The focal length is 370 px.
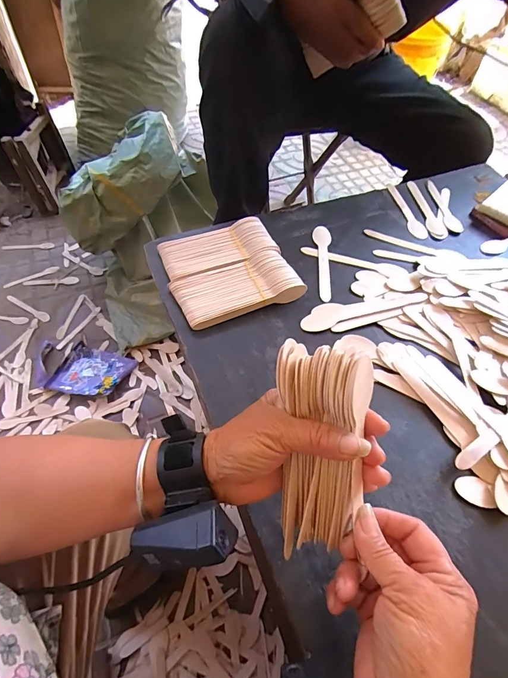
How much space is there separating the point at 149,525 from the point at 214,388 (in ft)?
0.635

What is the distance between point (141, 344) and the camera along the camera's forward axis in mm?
997

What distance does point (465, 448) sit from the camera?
38.0cm

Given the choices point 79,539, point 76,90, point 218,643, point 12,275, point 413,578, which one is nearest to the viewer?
point 413,578

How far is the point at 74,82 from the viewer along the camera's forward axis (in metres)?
1.482

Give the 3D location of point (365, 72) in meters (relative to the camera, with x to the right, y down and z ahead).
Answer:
(0.255, -0.609, 0.864)

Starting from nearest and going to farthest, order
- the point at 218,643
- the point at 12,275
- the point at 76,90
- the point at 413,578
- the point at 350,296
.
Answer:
the point at 413,578 → the point at 350,296 → the point at 218,643 → the point at 12,275 → the point at 76,90

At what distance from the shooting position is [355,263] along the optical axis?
0.568 m

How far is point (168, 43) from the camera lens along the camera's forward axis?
128.5 cm

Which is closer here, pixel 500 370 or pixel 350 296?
pixel 500 370

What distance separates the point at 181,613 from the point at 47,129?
1571mm

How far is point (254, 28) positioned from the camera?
1.806ft

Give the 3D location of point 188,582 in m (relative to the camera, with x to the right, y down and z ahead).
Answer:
(-0.125, 0.464, 0.680)

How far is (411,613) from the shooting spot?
0.694ft

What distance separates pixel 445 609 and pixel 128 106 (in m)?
1.715

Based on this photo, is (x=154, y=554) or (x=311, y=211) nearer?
(x=154, y=554)

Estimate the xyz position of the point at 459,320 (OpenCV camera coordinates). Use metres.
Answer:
(0.274, -0.023, 0.497)

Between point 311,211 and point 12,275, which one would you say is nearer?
point 311,211

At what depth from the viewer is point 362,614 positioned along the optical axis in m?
0.265

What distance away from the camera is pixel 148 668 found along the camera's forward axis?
603 millimetres

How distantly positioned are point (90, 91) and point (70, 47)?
240 mm

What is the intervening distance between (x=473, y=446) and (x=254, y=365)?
24.8 cm

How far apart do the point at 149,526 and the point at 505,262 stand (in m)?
0.616
